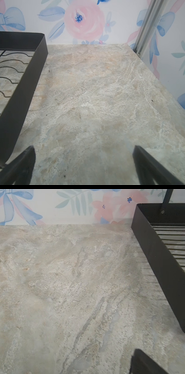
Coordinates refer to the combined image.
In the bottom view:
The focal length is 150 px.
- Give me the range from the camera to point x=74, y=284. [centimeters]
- 27.4 cm
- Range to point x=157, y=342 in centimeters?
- 22.2 cm
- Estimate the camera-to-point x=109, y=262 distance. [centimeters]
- 32.7 cm
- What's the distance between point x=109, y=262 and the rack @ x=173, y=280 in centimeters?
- 12.4 cm
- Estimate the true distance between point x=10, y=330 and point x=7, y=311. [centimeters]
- 3.1 cm
